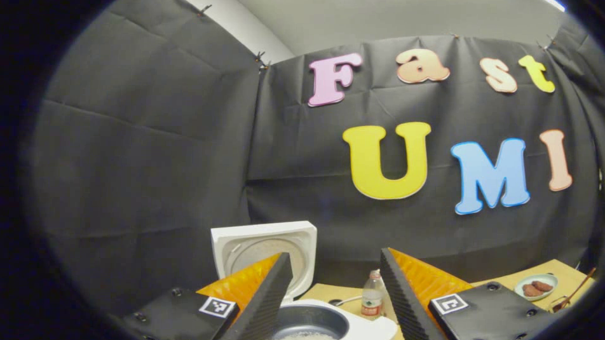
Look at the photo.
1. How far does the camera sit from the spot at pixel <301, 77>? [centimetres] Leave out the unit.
102.5
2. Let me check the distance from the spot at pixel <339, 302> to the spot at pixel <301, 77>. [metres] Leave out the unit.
1.239
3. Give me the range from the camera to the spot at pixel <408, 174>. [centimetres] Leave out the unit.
68.5
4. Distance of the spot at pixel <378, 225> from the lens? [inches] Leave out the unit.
28.2
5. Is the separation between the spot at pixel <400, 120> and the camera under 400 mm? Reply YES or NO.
NO
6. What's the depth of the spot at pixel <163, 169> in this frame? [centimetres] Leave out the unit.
63.1
